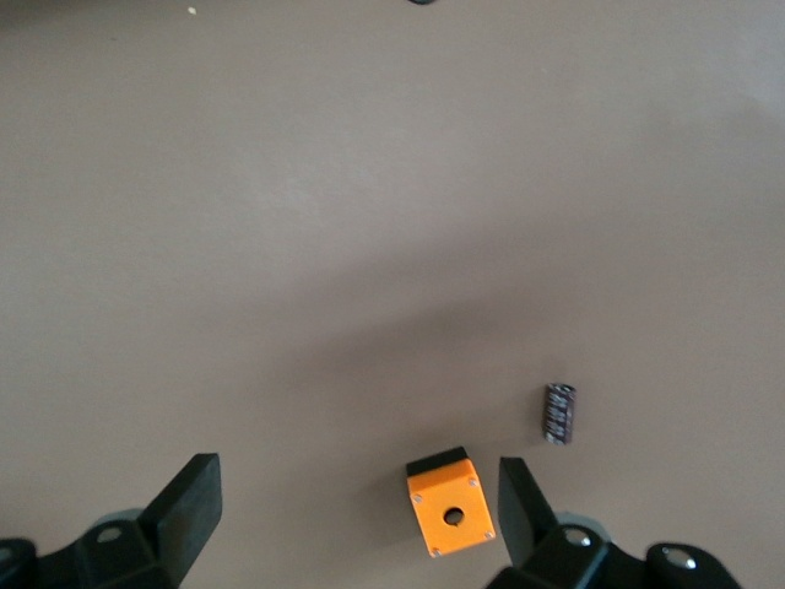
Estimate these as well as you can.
Operator: Give your best guess for how wide the orange box @ (445, 490) is.
Robot: roughly 72 mm
Operator: In this picture, how far from the camera is the orange box @ (445, 490)?
Robot: roughly 490 mm
